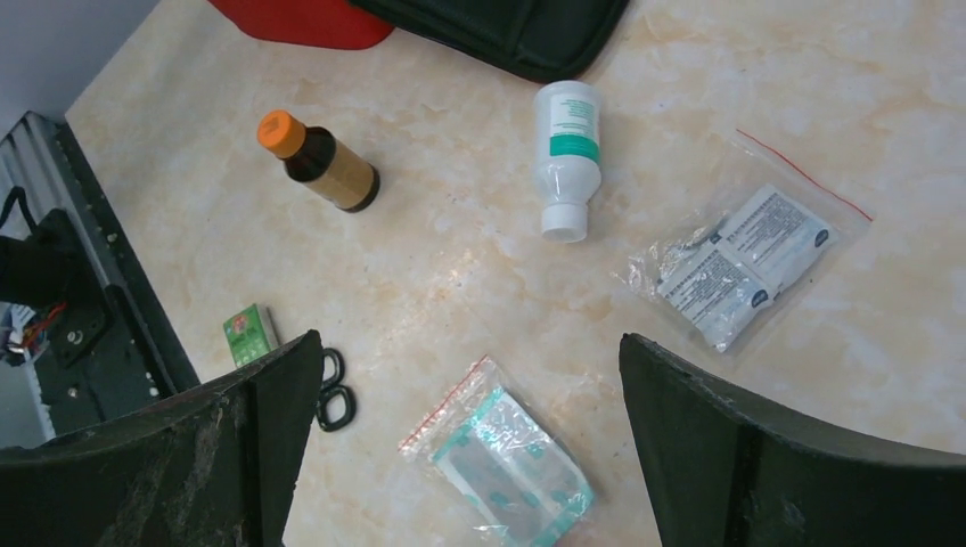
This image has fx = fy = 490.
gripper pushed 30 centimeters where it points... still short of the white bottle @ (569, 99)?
nope
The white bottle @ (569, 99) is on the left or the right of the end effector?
It's right for the white bottle @ (569, 99).
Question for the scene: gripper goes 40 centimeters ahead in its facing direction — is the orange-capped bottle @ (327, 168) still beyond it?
nope
